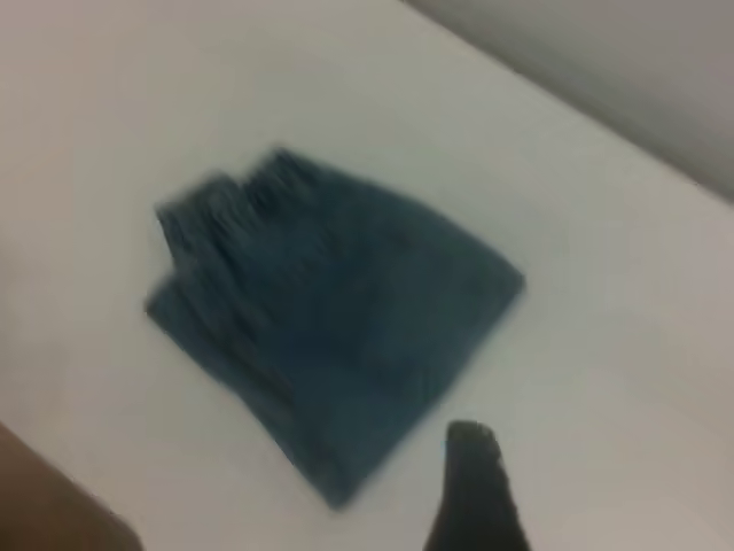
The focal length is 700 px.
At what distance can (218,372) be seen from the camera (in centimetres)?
59.0

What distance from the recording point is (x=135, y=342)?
59.6cm

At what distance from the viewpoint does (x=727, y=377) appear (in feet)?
2.127

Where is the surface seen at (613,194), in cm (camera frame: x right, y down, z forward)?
(25.7, -8.9, 71.6)

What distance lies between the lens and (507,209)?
692 mm

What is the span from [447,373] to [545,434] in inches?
3.87

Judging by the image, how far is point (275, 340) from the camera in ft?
1.979

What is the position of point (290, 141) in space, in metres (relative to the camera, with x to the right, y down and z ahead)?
(-0.069, -0.138, 0.688)

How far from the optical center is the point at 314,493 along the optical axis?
1.848 ft

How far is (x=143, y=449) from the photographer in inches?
22.16

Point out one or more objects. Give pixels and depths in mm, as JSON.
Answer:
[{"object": "pants", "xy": [334, 310], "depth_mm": 619}]

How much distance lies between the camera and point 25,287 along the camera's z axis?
60.5 centimetres

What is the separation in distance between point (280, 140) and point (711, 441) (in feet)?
1.586

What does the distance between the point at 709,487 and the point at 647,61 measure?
44.4 cm

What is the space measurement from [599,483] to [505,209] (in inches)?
10.53
